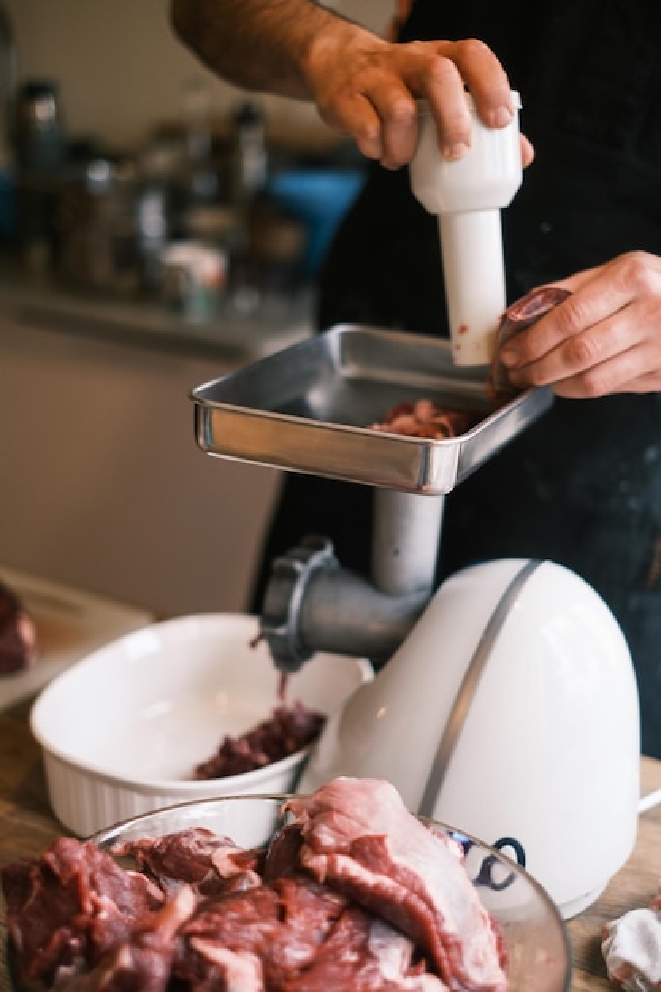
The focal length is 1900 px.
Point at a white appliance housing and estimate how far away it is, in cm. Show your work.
Location: (508, 723)
Edge pixels: (422, 615), (618, 866)
Apparent size = sqrt((618 - 422)**2 + (866 - 615)**2) = 318 px
Actual size ~ 18.2 cm
Distance = focal length * actual size / apparent size = 1900 * 18.2 / 318 = 108.7 cm
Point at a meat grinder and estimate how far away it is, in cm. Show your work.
Location: (477, 640)
Edge pixels: (427, 121), (566, 913)
Apparent size = sqrt((566 - 427)**2 + (913 - 121)**2) = 804 px
Actual size ~ 46.5 cm
Distance = focal length * actual size / apparent size = 1900 * 46.5 / 804 = 109.9 cm
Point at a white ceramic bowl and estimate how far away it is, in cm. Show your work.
Location: (170, 715)
Edge pixels: (46, 763), (363, 661)
Apparent size = sqrt((363 - 46)**2 + (763 - 661)**2) = 333 px
Actual size ~ 23.1 cm
Distance = focal length * actual size / apparent size = 1900 * 23.1 / 333 = 131.8 cm
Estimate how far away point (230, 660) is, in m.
1.382
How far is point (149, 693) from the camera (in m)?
1.349
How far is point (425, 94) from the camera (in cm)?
110.8
